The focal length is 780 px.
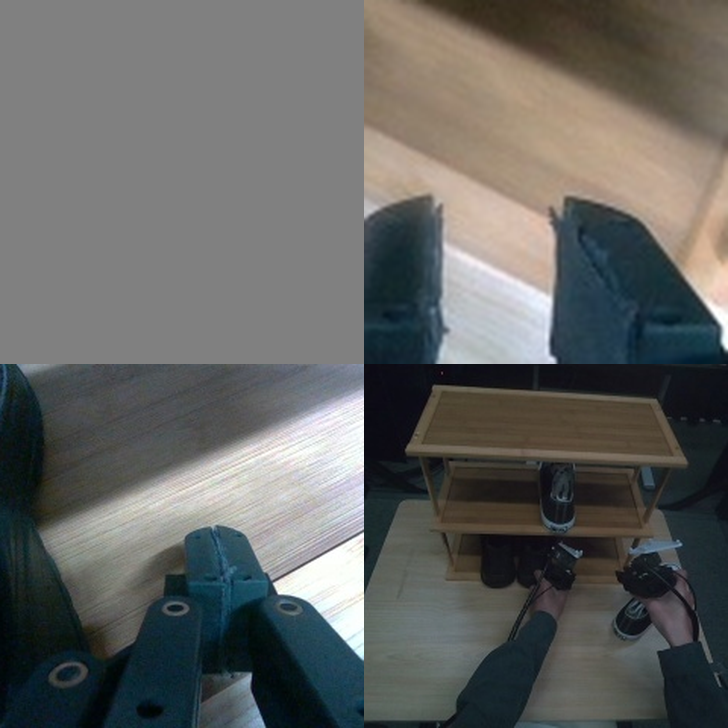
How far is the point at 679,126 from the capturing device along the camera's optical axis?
28.9 centimetres

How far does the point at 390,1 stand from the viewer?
0.293 meters

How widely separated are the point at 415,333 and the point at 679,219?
20.3cm

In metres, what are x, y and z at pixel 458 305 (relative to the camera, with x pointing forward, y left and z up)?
(0.244, 0.028, -0.039)

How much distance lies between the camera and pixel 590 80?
29.2cm

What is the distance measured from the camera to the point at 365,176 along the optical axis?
251 mm

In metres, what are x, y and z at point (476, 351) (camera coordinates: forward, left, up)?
(0.238, 0.022, -0.053)

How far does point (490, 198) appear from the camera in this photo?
256mm

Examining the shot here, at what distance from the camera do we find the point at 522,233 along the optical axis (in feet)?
0.820

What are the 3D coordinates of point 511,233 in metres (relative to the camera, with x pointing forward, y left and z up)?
(0.249, 0.011, -0.017)

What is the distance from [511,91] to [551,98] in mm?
14

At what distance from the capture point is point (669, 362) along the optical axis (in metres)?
0.078

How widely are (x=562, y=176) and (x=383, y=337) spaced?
197mm

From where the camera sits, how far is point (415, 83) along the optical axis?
277mm

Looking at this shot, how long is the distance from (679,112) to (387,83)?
10.6 centimetres

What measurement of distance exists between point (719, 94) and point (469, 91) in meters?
0.092

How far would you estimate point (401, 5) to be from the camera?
0.293 metres
